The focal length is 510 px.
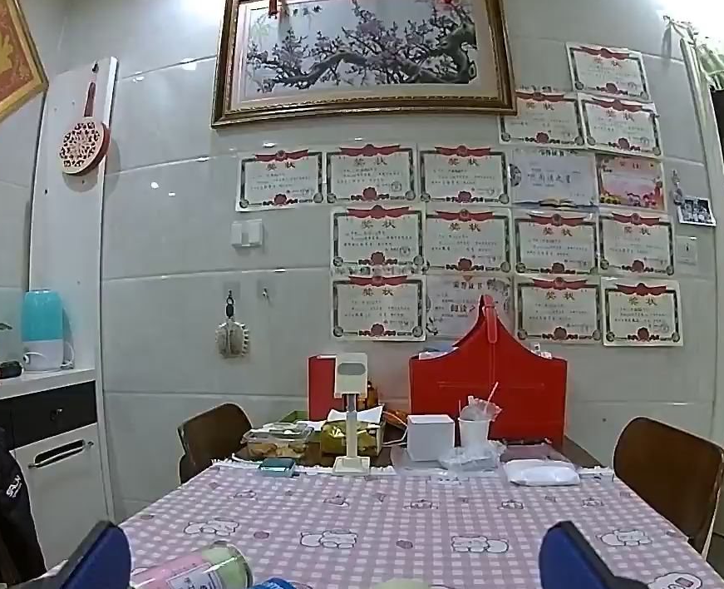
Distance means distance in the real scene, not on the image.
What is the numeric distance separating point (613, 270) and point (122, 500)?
180.5cm

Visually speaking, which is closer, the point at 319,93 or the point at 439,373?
the point at 439,373

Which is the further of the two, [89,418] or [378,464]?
[89,418]

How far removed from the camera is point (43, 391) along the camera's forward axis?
1.32 m

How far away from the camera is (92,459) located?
1.51m

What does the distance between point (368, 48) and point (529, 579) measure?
60.83 inches

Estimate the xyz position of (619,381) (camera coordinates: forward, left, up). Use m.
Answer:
(1.399, -0.781, -0.234)

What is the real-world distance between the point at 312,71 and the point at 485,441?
1.24m

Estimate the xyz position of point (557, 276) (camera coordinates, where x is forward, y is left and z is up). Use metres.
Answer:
(1.446, -0.575, 0.067)

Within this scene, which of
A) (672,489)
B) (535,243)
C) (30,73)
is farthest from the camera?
(30,73)

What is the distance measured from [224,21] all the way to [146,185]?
66.1 cm

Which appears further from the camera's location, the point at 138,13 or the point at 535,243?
the point at 138,13

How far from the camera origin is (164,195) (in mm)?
1623

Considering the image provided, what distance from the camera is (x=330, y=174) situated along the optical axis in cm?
155.2

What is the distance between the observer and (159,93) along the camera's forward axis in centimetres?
165.5

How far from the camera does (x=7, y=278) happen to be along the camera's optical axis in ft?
5.05

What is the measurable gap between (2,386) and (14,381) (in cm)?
9.7

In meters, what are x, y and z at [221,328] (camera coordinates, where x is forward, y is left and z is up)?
(1.566, 0.438, -0.099)

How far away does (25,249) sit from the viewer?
164.1 cm

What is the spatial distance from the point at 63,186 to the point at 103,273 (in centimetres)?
39.0

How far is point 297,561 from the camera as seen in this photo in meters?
0.57

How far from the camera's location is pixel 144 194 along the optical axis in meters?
1.64

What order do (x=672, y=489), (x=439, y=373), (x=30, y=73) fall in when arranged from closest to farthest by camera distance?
(x=672, y=489) < (x=439, y=373) < (x=30, y=73)
